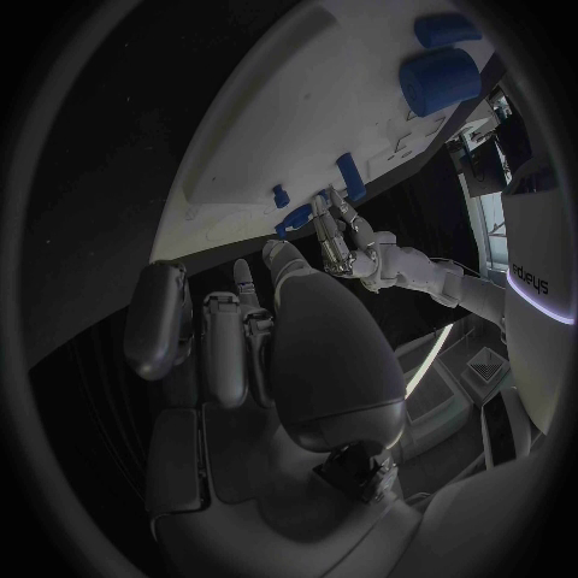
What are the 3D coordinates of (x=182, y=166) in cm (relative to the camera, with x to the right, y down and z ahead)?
(-6.5, -6.1, 7.9)

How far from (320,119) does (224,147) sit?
0.06 meters

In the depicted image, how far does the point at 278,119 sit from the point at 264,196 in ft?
0.24

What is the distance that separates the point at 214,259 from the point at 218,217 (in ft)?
0.49

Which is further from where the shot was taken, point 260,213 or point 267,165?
point 260,213

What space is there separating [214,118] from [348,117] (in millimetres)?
92

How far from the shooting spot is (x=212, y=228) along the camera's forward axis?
0.567ft

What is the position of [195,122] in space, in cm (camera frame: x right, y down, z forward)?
(-4.9, -7.3, 6.2)

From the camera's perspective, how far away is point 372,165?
0.23 meters

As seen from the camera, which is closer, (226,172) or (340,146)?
(226,172)

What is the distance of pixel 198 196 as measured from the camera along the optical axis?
8.7cm

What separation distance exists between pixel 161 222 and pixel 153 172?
1.83 inches

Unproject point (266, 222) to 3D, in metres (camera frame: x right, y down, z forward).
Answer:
(-0.031, -0.089, 0.262)

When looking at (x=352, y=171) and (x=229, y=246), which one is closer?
(x=352, y=171)

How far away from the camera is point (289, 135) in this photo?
0.08 m

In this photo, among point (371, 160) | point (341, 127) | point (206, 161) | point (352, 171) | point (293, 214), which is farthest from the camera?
point (293, 214)

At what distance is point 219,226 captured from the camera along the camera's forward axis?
0.18 meters

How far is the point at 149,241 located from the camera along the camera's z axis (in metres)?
0.12

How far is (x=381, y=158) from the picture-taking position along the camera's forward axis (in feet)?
0.67

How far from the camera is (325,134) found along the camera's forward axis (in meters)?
0.10

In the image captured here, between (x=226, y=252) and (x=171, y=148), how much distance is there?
238 mm

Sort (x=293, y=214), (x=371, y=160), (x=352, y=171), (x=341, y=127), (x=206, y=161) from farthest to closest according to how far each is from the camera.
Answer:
(x=293, y=214), (x=371, y=160), (x=352, y=171), (x=341, y=127), (x=206, y=161)

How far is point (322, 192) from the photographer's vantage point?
0.812ft
